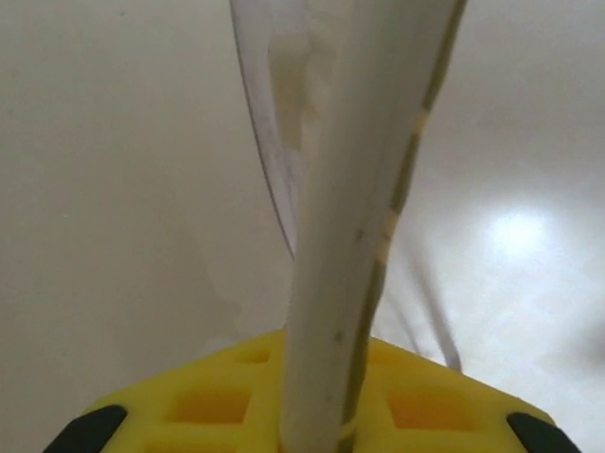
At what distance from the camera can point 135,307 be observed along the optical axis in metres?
0.197

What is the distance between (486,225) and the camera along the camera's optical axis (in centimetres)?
39.4

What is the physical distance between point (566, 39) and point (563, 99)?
4.0 cm

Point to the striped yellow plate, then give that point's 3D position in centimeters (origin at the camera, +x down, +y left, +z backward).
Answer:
(353, 155), at (-0.7, -0.5, -5.0)

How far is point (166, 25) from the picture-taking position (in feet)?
0.751

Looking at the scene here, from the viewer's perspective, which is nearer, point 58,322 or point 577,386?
point 58,322

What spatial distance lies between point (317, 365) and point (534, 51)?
1.119 feet

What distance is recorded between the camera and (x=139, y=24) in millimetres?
209

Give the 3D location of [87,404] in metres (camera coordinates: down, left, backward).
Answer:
(0.060, 0.073, -0.170)

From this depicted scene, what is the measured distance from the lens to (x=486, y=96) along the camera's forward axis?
13.75 inches

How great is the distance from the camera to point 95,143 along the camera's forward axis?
0.180m

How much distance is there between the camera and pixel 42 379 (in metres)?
0.153

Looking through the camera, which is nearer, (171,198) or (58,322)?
(58,322)

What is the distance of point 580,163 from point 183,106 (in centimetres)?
28.4

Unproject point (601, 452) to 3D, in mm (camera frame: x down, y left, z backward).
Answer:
(214, -284, -469)

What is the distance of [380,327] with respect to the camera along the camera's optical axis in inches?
18.43

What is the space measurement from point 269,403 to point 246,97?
0.880 feet
